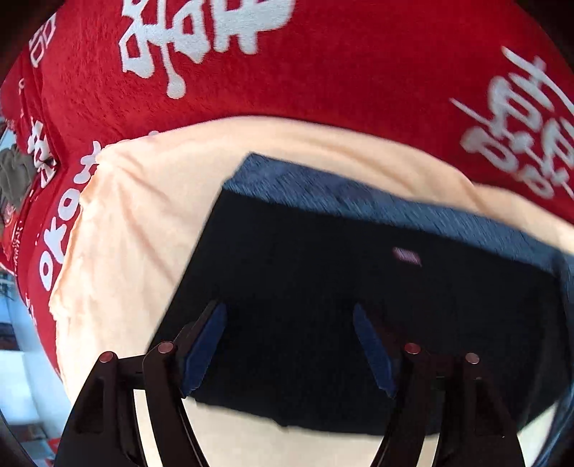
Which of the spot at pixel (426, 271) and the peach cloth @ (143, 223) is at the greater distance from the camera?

the peach cloth @ (143, 223)

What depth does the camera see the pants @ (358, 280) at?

13.3 centimetres

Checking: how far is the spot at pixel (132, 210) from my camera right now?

21.5 centimetres

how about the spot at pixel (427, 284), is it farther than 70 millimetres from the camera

yes

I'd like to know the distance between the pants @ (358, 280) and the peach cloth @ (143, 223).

22.4 centimetres

